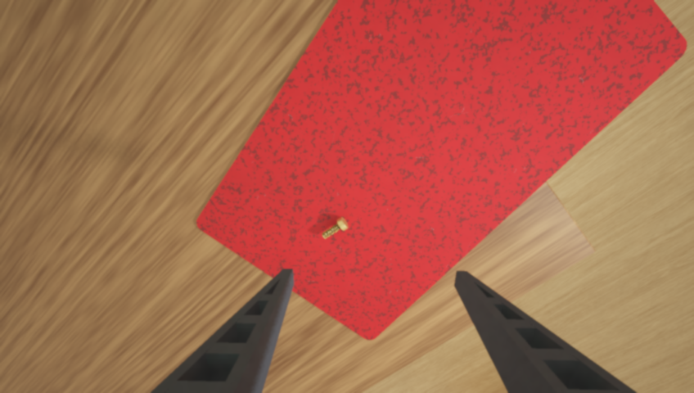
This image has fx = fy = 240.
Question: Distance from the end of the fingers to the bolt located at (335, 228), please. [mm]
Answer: 101

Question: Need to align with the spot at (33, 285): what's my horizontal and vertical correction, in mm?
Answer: left by 337, down by 97

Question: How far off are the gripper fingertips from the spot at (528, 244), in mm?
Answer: 183

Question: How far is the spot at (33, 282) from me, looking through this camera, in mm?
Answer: 250

